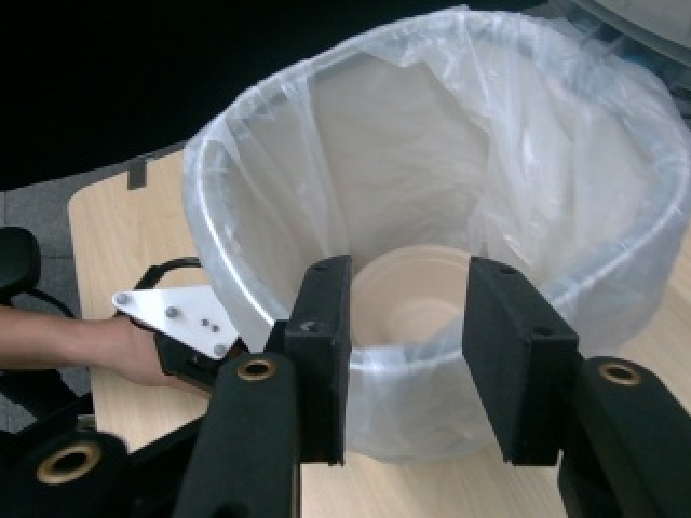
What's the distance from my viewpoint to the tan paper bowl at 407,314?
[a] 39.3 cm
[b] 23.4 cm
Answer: [a] 39.3 cm
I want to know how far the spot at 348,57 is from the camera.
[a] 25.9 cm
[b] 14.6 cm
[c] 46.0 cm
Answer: [a] 25.9 cm
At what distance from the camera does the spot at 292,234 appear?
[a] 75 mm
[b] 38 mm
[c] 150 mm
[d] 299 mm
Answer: [d] 299 mm
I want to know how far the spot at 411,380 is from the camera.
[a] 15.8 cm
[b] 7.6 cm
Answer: [a] 15.8 cm
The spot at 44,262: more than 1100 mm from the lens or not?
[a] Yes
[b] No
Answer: [a] Yes
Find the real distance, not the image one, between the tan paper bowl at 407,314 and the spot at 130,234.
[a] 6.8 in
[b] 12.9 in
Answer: [b] 12.9 in
